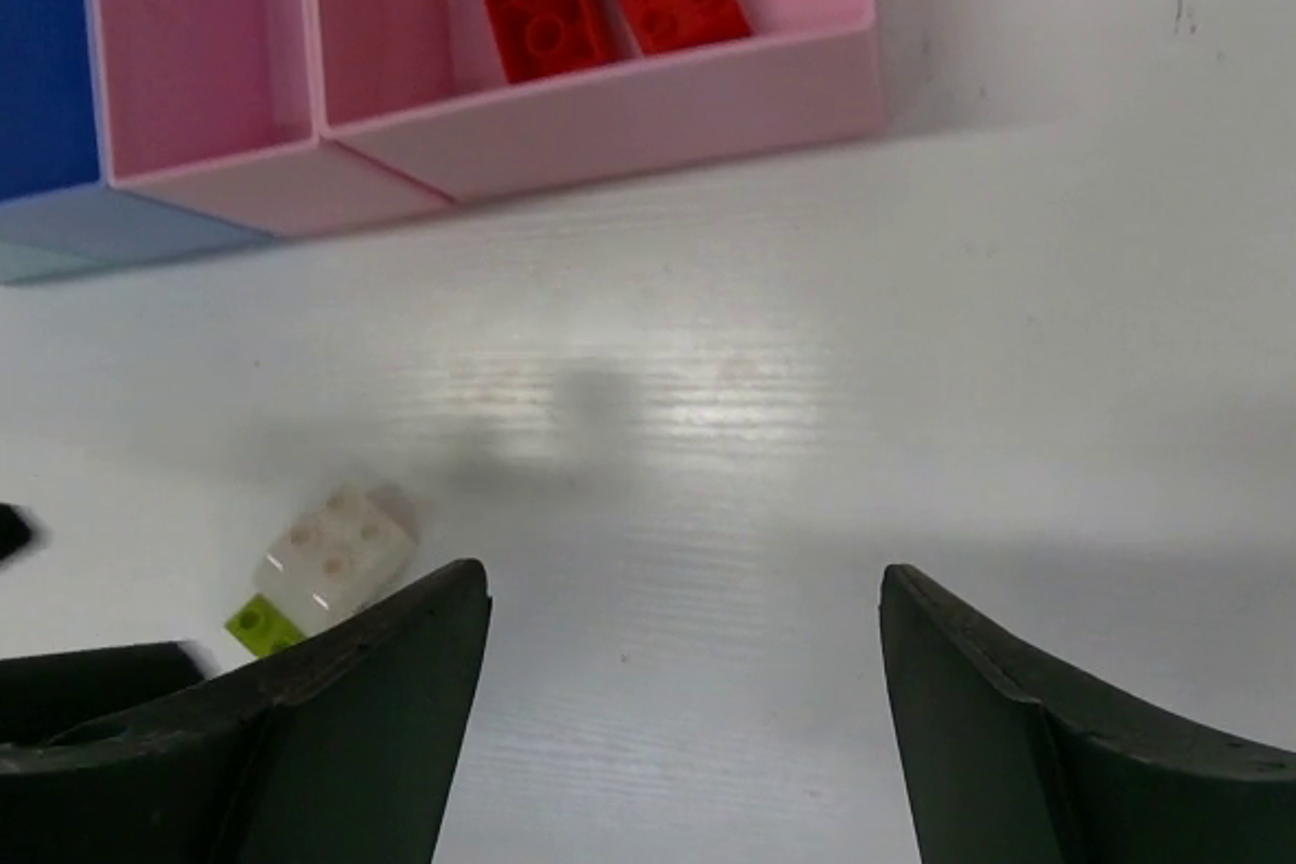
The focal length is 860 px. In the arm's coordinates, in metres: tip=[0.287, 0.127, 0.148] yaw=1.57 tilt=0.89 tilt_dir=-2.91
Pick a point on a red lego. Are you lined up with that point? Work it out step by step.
Red lego: pixel (550, 25)
Spot straight below the gripper: (810, 529)
Offset right in the image ≈ -0.076 m
Offset up in the image ≈ 0.157 m
Image right, in the arm's axes = (cos(yaw), sin(yaw)) = (cos(1.57), sin(1.57)) = (0.001, 1.000)
Image up, in the arm's axes = (-sin(yaw), cos(yaw)) = (-1.000, 0.001)
Move = offset right * image right + offset up * image up = -0.076 * (0.001, 1.000) + 0.157 * (-1.000, 0.001) = (-0.157, -0.076) m
New position = tip + move = (0.287, 0.127) + (-0.157, -0.076) = (0.130, 0.051) m
Length of the move = sqrt((-0.157)^2 + (-0.076)^2) = 0.174 m
Lined up (within 0.02 m)? 0.174 >= 0.02, so no
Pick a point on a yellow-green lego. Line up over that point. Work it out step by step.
Yellow-green lego: pixel (263, 631)
Spot straight below the gripper: (810, 529)
Offset right in the image ≈ -0.185 m
Offset up in the image ≈ -0.036 m
Image right, in the arm's axes = (cos(yaw), sin(yaw)) = (cos(1.57), sin(1.57)) = (0.001, 1.000)
Image up, in the arm's axes = (-sin(yaw), cos(yaw)) = (-1.000, 0.001)
Move = offset right * image right + offset up * image up = -0.185 * (0.001, 1.000) + (-0.036) * (-1.000, 0.001) = (0.036, -0.185) m
New position = tip + move = (0.287, 0.127) + (0.036, -0.185) = (0.323, -0.058) m
Length of the move = sqrt(0.036^2 + (-0.185)^2) = 0.188 m
Lined up to begin with (within 0.02 m)? 0.188 >= 0.02, so no
